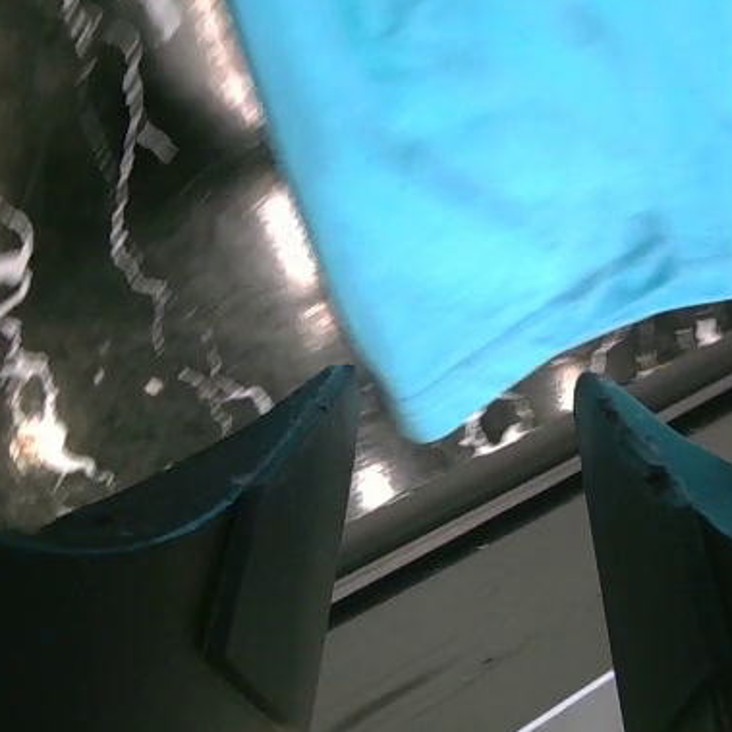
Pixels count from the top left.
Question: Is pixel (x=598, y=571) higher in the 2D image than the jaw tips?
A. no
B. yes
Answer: A

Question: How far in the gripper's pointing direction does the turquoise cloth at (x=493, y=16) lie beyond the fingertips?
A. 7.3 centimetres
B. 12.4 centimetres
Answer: B

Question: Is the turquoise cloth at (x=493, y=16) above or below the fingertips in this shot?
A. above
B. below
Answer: A

